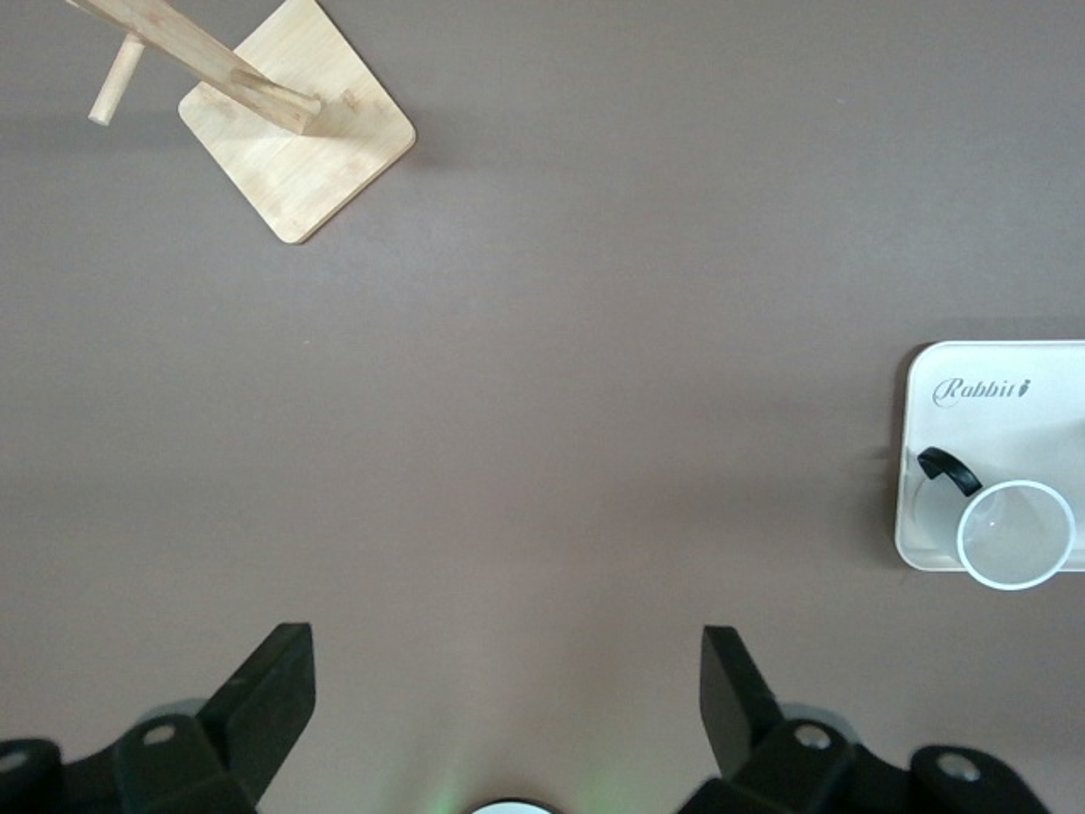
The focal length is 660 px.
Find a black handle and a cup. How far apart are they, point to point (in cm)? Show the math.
Black handle: at (936, 462), depth ≈ 57.0 cm
Cup: at (1011, 533), depth ≈ 59.1 cm
Gap across the image ≈ 10.5 cm
Depth gap = 59.1 - 57.0 = 2.1 cm
Distance = √(gap across the image² + depth gap²) = √(10.5² + 2.1²) = 10.7 cm
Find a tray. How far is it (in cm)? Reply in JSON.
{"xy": [1001, 406], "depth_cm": 60.7}
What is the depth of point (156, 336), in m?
0.64
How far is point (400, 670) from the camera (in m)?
0.68
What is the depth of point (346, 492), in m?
0.65
